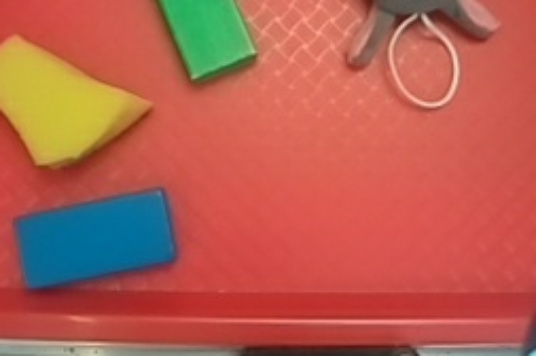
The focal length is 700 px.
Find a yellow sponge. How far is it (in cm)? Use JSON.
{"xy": [56, 104], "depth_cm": 26.3}
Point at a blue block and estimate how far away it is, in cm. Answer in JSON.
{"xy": [96, 236], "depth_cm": 27.1}
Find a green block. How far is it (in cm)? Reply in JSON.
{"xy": [198, 1], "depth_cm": 28.1}
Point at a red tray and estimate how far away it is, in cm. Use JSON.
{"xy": [513, 248], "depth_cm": 28.4}
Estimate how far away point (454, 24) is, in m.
0.292
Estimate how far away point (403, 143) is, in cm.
28.8
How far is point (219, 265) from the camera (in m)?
0.283
